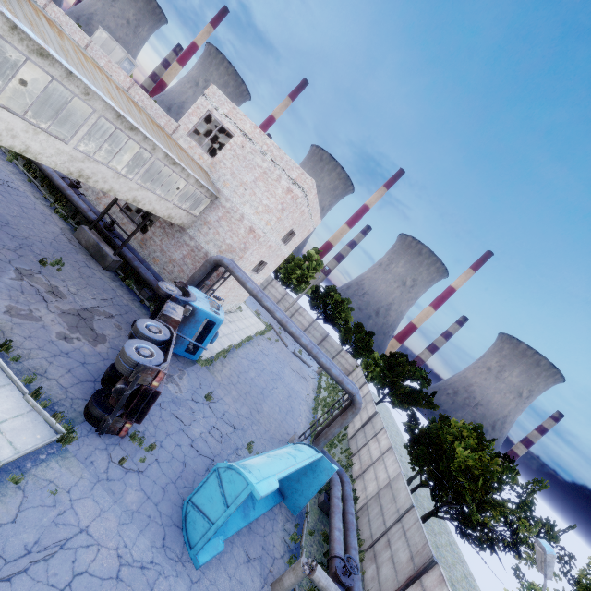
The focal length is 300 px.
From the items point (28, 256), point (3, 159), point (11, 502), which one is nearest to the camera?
point (11, 502)

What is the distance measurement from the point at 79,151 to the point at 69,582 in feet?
40.2

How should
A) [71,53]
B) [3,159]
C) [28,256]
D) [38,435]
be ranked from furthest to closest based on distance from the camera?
[3,159] → [28,256] → [71,53] → [38,435]

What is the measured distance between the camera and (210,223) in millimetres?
19594

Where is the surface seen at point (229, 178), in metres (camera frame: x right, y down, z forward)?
(-4.34, -7.67, 19.41)

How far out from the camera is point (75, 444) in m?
8.45

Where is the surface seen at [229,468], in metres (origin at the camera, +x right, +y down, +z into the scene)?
(-1.96, 5.14, 8.77)

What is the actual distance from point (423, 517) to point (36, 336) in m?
22.3

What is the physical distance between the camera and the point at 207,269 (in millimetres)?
17422

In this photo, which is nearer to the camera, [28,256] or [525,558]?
[28,256]

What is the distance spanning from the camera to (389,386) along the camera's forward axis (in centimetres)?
3353

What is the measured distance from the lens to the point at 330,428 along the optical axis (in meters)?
16.6

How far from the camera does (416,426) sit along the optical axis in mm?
27875

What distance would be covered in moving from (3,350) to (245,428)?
1047 centimetres

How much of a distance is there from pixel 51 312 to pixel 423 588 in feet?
57.8

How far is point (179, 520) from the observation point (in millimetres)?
9070

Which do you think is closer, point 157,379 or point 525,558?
point 157,379

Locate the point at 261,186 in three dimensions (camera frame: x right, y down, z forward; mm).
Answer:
(-2185, -7094, 19156)

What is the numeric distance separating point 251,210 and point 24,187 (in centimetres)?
1313

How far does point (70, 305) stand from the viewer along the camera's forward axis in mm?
12617

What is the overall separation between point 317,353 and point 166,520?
9.93 m

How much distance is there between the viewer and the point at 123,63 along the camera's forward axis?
82.9ft

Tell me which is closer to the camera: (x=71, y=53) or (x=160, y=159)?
(x=71, y=53)
